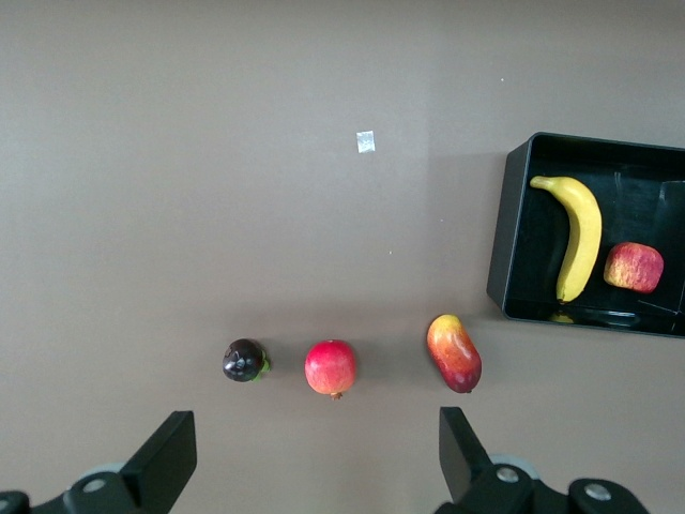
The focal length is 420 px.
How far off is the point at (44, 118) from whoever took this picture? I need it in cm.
Estimated at 61.2 cm.
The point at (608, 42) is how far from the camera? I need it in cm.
About 58.5 cm from the camera.
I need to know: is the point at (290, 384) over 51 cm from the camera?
Yes
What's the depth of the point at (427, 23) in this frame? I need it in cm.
That's 58.5 cm.
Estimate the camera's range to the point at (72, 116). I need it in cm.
Looks like 61.1 cm.
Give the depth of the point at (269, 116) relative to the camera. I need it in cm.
60.5 cm or so.
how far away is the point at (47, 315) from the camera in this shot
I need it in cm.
Close to 65.2 cm.
